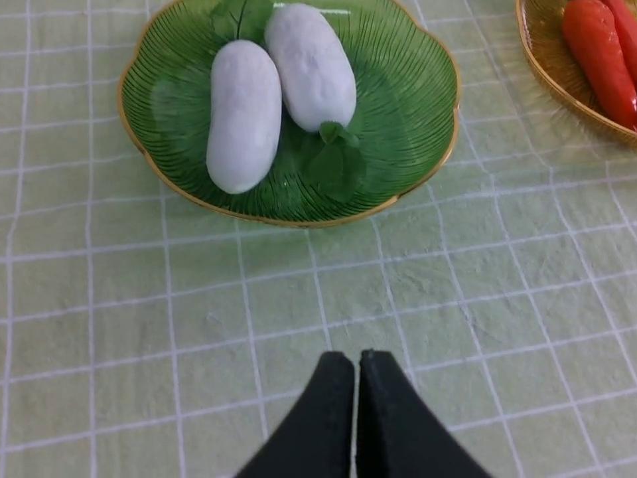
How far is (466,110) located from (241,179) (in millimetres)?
207

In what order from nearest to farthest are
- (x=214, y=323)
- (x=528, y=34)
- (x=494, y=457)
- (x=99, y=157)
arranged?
(x=494, y=457)
(x=214, y=323)
(x=99, y=157)
(x=528, y=34)

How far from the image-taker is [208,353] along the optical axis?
14.83 inches

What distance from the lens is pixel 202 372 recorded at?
37.1 centimetres

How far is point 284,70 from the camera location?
0.445m

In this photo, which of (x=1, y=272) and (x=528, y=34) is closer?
(x=1, y=272)

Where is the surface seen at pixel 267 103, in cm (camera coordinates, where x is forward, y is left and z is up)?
(41.6, 3.5, 9.3)

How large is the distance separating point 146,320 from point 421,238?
19.5cm

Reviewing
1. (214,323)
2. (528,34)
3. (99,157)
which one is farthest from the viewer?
(528,34)

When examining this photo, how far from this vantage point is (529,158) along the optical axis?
0.471 metres

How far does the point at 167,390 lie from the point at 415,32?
33.3 cm

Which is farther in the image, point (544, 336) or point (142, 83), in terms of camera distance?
point (142, 83)

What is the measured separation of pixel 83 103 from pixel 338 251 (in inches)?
9.14

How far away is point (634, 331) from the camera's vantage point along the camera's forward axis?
15.78 inches

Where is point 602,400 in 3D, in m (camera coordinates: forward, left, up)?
(0.375, -0.181, -0.103)

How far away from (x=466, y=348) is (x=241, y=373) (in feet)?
0.479

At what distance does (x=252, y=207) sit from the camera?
1.396 feet

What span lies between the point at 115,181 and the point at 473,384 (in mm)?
284

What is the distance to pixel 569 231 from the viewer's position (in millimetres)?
439

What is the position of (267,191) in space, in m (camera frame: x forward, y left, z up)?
(0.438, 0.037, 0.035)

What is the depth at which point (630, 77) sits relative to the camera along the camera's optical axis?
1.596ft

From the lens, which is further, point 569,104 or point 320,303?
point 569,104

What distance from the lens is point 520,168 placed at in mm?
463
